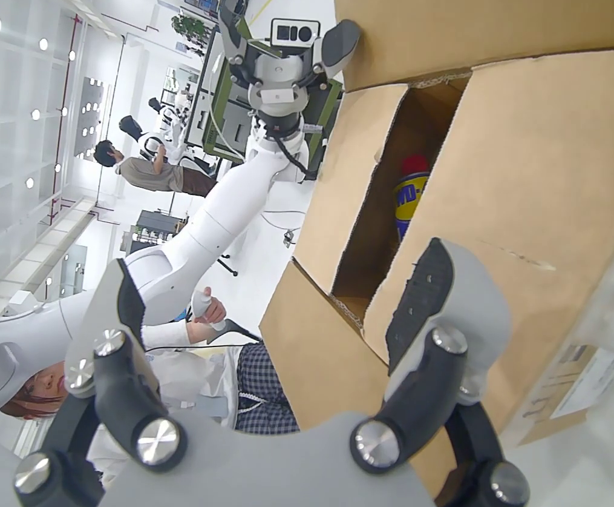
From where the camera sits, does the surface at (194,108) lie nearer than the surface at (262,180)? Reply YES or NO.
NO
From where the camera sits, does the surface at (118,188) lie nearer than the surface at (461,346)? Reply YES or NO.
NO
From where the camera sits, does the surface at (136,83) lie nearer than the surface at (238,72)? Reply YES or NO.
NO
